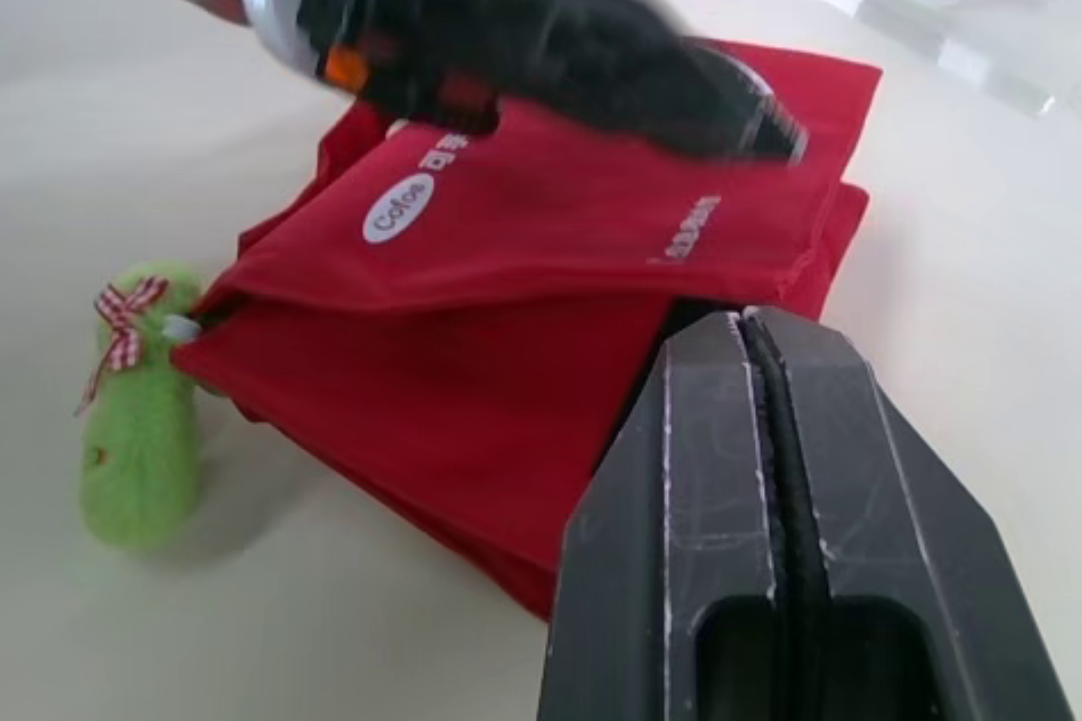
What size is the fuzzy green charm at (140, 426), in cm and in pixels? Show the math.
Real size: about 7.6 cm
Opposite edges: (139, 548), (142, 265)
Apparent size = sqrt((142 - 139)^2 + (548 - 265)^2) = 283 px
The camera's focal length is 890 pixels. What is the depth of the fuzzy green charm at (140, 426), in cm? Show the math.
Depth = focal length * real size / apparent size = 890 * 7.6 / 283 = 23.9 cm
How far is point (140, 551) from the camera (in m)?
0.222
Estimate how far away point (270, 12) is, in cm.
20.5
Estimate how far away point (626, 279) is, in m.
0.219
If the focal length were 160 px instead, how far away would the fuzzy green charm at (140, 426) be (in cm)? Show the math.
Depth = focal length * real size / apparent size = 160 * 7.6 / 283 = 4.3 cm
